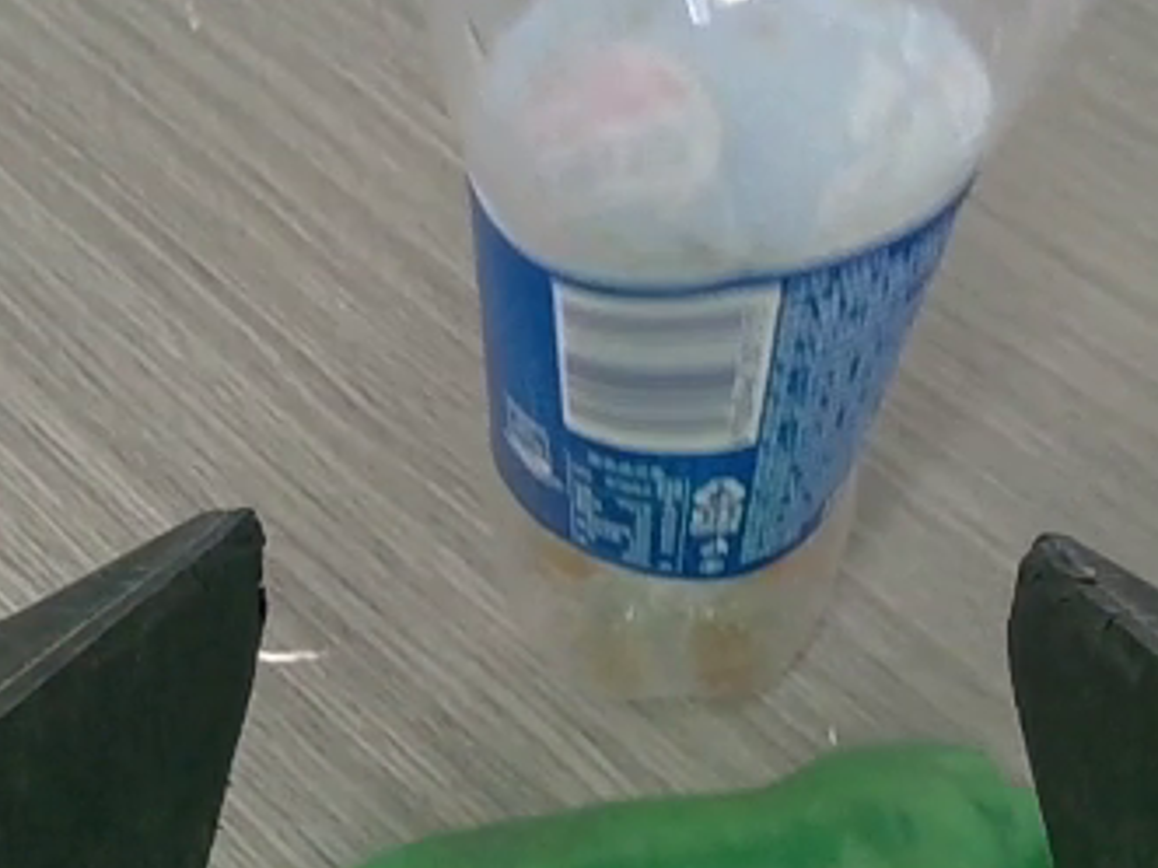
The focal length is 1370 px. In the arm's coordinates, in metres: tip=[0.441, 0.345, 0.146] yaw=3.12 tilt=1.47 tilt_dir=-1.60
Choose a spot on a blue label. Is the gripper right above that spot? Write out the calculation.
Blue label: at (673, 428)
Going straight down, the gripper lands at: (606, 796)
Error right in the image ≈ 0.007 m
Error up in the image ≈ 0.023 m
Image right, in the arm's axes = (cos(yaw), sin(yaw)) = (cos(3.12), sin(3.12)) = (-1.000, 0.022)
Image up, in the arm's axes = (-sin(yaw), cos(yaw)) = (-0.022, -1.000)
Move = error right × image right + error up × image up = 0.007 × (-1.000, 0.022) + 0.023 × (-0.022, -1.000) = (-0.008, -0.023) m
New position = tip + move = (0.441, 0.345) + (-0.008, -0.023) = (0.433, 0.322) m
Length of the move = √((-0.008)² + (-0.023)²) = 0.024 m
Lined up (within 0.02 m)? 0.024 ≥ 0.02, so no
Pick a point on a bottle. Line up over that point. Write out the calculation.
Bottle: at (697, 124)
Going straight down, the gripper lands at: (606, 796)
Error right in the image ≈ 0.005 m
Error up in the image ≈ 0.029 m
Image right, in the arm's axes = (cos(yaw), sin(yaw)) = (cos(3.12), sin(3.12)) = (-1.000, 0.022)
Image up, in the arm's axes = (-sin(yaw), cos(yaw)) = (-0.022, -1.000)
Move = error right × image right + error up × image up = 0.005 × (-1.000, 0.022) + 0.029 × (-0.022, -1.000) = (-0.006, -0.029) m
New position = tip + move = (0.441, 0.345) + (-0.006, -0.029) = (0.435, 0.316) m
Length of the move = √((-0.006)² + (-0.029)²) = 0.030 m
Already lined up (within 0.02 m)? 0.030 ≥ 0.02, so no
